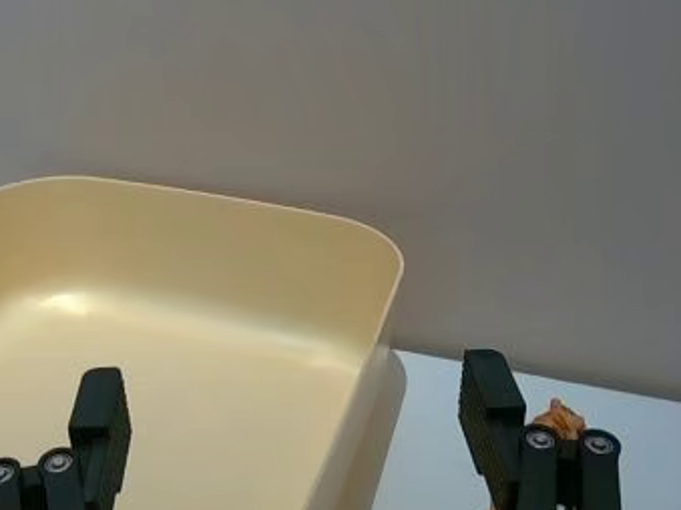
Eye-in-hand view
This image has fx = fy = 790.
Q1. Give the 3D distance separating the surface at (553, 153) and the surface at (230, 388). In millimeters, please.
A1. 209 mm

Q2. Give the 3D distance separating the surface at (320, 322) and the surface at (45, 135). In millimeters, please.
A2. 202 mm

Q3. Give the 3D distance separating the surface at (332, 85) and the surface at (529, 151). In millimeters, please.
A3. 108 mm

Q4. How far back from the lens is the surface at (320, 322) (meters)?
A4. 0.454 m

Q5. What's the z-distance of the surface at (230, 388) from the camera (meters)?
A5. 0.424 m

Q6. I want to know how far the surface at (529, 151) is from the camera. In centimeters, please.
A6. 41.4 cm

